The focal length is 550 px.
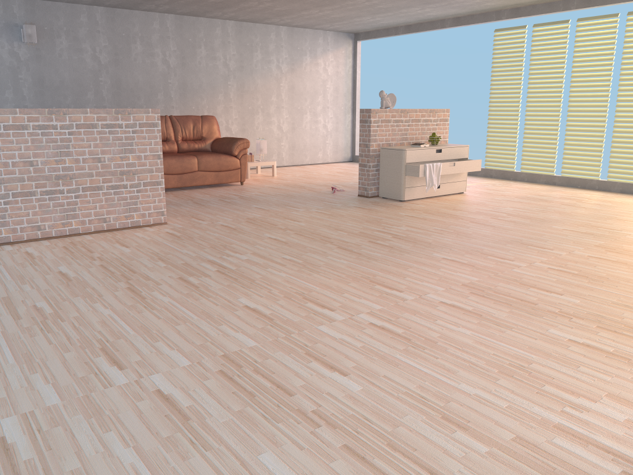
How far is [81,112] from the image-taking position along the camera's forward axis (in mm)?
4523

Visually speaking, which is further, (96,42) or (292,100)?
(292,100)

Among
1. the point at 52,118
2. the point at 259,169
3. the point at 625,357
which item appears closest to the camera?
the point at 625,357

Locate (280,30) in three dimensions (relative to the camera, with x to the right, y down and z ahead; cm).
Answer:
(-62, -364, 964)

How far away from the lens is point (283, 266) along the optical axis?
12.4ft

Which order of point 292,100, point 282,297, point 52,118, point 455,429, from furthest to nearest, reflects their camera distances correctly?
point 292,100 > point 52,118 > point 282,297 > point 455,429

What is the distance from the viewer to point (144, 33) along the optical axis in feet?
27.1

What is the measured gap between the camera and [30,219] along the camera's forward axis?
4439 mm

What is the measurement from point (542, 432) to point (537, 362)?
21.6 inches

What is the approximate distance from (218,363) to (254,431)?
542 millimetres

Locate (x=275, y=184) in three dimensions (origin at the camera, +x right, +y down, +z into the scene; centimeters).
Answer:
(-59, -76, 784)

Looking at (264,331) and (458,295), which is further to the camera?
(458,295)

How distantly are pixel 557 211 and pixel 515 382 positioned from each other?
13.6 ft

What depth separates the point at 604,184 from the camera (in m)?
7.23

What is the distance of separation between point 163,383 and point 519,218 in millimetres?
4252

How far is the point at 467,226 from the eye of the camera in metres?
5.05

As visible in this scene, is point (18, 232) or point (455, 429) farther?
point (18, 232)

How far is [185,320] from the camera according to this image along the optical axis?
2811 mm

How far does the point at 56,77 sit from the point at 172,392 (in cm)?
693

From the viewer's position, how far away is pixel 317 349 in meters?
2.47

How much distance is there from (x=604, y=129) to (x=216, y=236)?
17.9 feet

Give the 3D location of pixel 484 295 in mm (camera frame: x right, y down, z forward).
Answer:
(976, 340, 3187)

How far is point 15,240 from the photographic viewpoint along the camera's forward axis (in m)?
4.40
